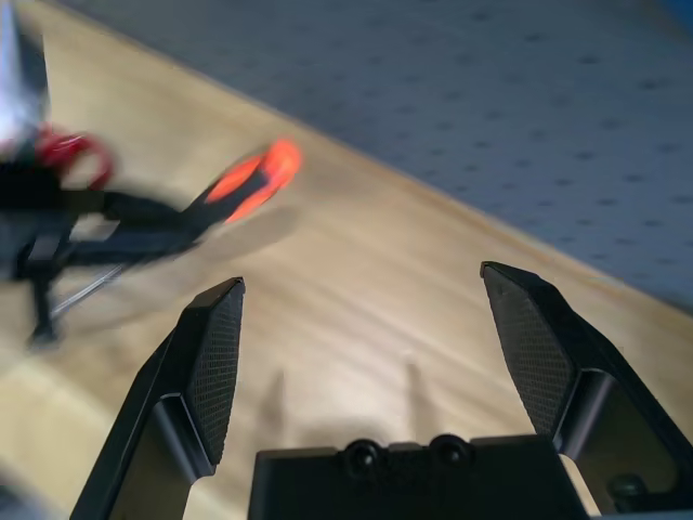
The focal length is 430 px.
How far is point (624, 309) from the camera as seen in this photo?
27.4 centimetres

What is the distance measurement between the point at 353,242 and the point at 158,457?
23.1cm

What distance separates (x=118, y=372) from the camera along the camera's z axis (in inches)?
10.21

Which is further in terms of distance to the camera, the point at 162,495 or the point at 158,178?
the point at 158,178

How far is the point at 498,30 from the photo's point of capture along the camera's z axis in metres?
0.202

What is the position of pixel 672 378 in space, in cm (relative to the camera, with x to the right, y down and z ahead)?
(20.4, 7.3, 25.8)

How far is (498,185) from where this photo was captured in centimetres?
29.5

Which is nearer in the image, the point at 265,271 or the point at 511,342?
the point at 511,342

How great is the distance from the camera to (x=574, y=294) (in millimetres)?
281

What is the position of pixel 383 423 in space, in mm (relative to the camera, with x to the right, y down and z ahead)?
(26, 98, 255)

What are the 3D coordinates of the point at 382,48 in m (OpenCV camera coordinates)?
(0.025, -0.125, 0.251)

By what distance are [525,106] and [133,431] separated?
0.238m

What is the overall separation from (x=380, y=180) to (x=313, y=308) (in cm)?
10.9

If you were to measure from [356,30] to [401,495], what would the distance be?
253 millimetres

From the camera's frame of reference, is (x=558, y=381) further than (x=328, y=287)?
No

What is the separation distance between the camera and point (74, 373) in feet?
0.853

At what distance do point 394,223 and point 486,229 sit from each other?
65 millimetres

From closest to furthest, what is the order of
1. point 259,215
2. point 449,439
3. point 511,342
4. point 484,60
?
point 449,439
point 511,342
point 484,60
point 259,215

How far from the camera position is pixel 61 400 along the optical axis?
0.253m

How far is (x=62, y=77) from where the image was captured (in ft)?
1.144

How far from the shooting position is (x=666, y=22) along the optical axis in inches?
6.39

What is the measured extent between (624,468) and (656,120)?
190 millimetres

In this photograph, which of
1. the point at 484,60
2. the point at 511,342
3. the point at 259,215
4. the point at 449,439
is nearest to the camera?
the point at 449,439
